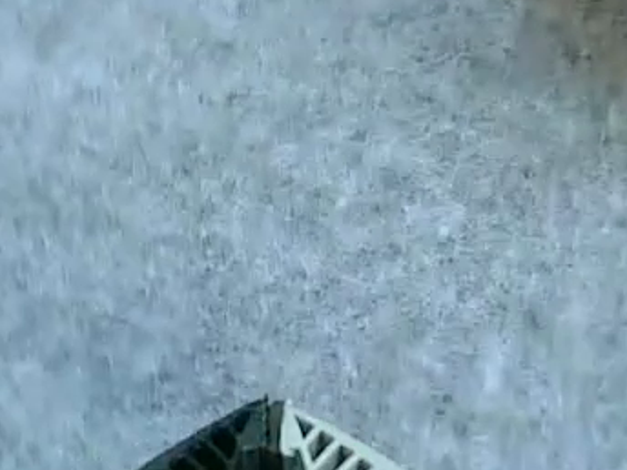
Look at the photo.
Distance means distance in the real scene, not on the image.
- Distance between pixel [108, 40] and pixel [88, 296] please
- 53 mm
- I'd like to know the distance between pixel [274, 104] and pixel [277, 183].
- 16 mm
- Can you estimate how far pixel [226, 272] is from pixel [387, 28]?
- 58 mm
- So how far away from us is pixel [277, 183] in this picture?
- 156 mm
